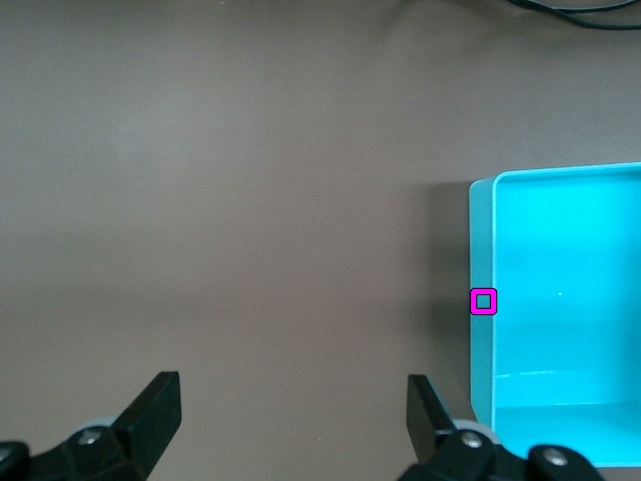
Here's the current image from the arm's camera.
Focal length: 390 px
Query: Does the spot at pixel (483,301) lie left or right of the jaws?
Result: The spot at pixel (483,301)? right.
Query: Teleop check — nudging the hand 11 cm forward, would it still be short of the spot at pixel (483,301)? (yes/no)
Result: yes
